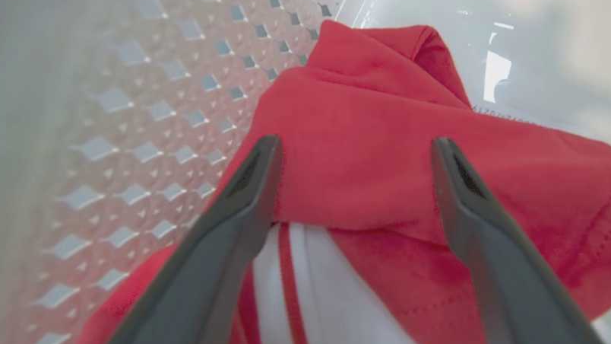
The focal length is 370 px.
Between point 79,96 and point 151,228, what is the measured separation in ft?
0.144

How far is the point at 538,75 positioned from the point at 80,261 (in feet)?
0.601

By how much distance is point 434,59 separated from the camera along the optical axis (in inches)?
5.78

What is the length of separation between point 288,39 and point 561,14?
0.128 metres

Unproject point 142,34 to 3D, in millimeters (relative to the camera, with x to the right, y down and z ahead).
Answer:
(-37, -31, 84)

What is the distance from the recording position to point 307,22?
0.448 feet

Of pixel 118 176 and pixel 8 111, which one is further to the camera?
pixel 118 176

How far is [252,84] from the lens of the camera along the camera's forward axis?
0.406 feet

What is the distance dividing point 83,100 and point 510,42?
0.169 meters

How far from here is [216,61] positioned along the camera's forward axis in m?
0.107

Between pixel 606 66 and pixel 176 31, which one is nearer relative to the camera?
pixel 176 31

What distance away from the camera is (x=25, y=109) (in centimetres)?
7.0

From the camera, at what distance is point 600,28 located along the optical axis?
0.485 ft

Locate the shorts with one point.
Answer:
(378, 170)

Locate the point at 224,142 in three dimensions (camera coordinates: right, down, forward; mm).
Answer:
(-26, -10, 123)

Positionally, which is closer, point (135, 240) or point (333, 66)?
point (135, 240)

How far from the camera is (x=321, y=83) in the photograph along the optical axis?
0.127m

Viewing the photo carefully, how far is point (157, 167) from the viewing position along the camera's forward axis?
103 mm
